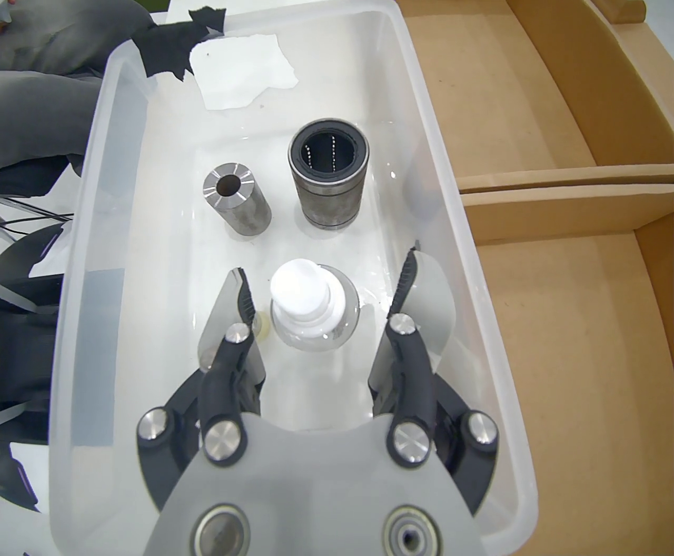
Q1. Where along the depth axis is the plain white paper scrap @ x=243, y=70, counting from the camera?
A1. ~18.6 cm

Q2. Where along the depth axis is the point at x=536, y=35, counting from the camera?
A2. ~25.2 cm

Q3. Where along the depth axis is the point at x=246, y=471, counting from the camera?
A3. ~5.3 cm

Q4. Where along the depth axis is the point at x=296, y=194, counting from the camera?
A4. ~23.2 cm

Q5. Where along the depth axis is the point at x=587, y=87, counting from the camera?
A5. ~21.2 cm

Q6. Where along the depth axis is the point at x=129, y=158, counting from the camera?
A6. ~16.4 cm

